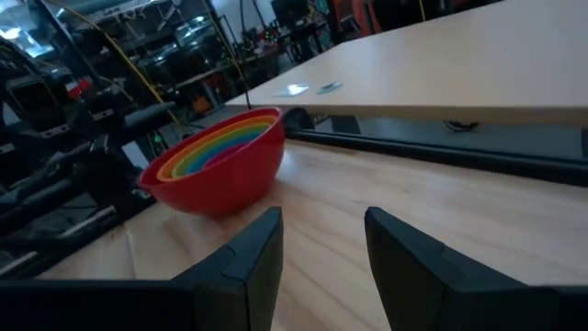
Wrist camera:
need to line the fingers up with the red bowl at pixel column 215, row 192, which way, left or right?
left
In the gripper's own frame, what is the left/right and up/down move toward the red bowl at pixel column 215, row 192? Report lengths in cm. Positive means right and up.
(-12.3, -12.6)
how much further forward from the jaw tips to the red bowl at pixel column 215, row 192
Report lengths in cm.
28.3
